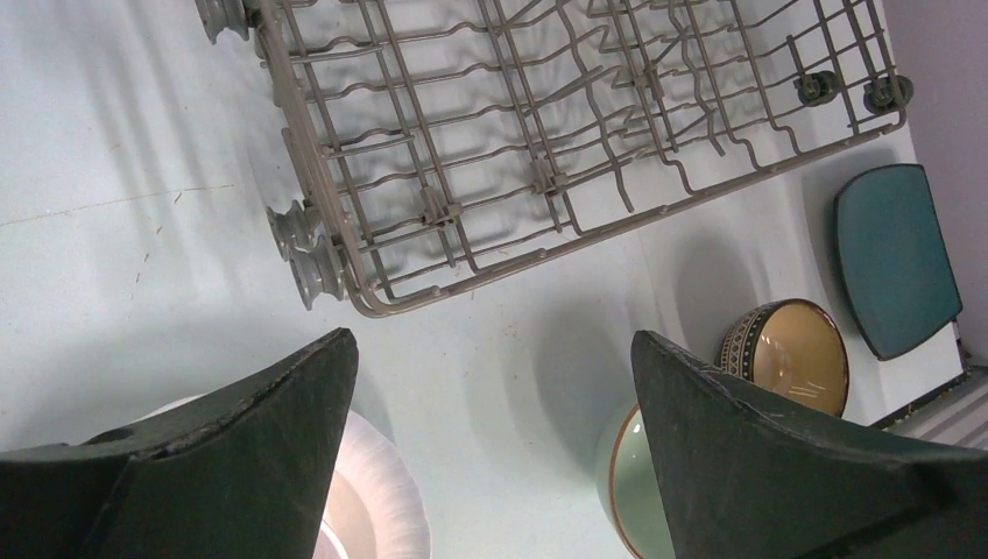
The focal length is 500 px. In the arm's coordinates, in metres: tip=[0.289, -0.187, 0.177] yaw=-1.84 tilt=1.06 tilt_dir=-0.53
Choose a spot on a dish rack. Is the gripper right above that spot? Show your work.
Dish rack: pixel (509, 128)
Going straight down, the gripper lands at: (375, 341)
Gap right in the picture: about 0.088 m
Gap up in the picture: about 0.149 m
Picture right, in the arm's axes = (cos(yaw), sin(yaw)) = (cos(-1.84), sin(-1.84)) = (-0.266, -0.964)
Picture up, in the arm's axes = (-sin(yaw), cos(yaw)) = (0.964, -0.266)
Move = gap right * picture right + gap up * picture up = 0.088 * (-0.266, -0.964) + 0.149 * (0.964, -0.266) = (0.120, -0.124) m
Target = tip + move = (0.289, -0.187) + (0.120, -0.124) = (0.409, -0.311) m
Length of the move = sqrt(0.120^2 + (-0.124)^2) = 0.173 m
Lined up (within 0.02 m)? 0.173 >= 0.02, so no
